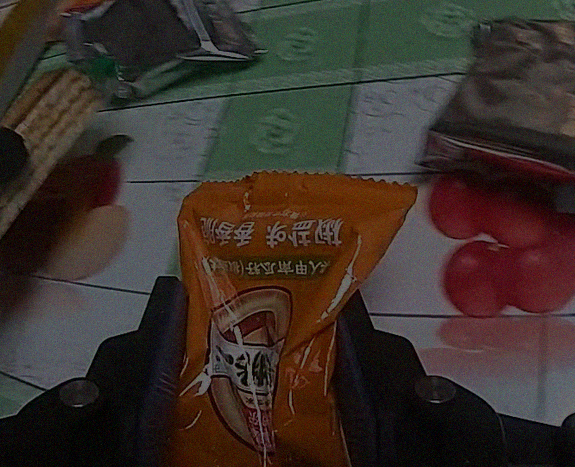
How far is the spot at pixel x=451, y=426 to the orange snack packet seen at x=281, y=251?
Approximately 2.2 inches
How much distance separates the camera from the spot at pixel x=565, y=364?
Approximately 5.0 inches
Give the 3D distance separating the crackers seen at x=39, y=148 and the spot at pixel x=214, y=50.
Approximately 3.6 inches
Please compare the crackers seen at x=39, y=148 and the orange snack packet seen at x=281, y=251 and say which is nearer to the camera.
The orange snack packet
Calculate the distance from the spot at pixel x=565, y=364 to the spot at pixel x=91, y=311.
Approximately 6.5 inches
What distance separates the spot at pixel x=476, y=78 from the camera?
Approximately 6.0 inches
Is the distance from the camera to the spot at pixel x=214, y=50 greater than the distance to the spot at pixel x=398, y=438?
Yes
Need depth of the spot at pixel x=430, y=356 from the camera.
Approximately 5.7 inches
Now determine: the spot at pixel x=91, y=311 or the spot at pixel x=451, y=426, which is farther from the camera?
The spot at pixel x=91, y=311
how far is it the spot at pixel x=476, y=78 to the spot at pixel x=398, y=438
Approximately 4.6 inches
